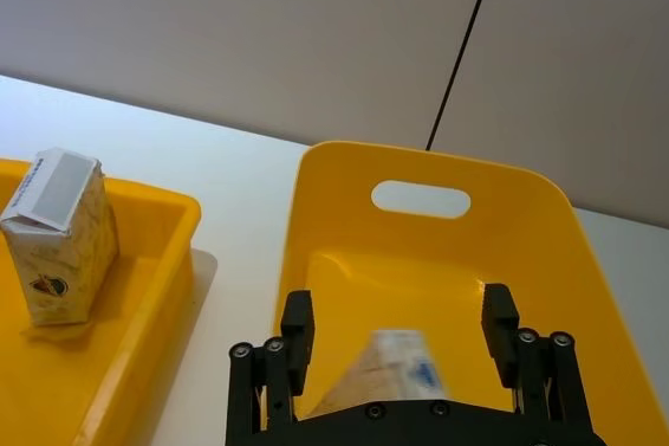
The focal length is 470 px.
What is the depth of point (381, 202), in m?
0.469
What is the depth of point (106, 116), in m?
0.458
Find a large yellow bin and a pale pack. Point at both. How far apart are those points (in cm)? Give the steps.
Large yellow bin: pixel (376, 267), depth ≈ 40.9 cm
Pale pack: pixel (56, 220), depth ≈ 25.2 cm
Offset across the image ≈ 17.8 cm
Depth offset = 40.9 − 25.2 = 15.7 cm
Distance = √(offset across the image² + depth offset²) = √(17.8² + 15.7²) = 23.7 cm
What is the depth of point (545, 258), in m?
0.361
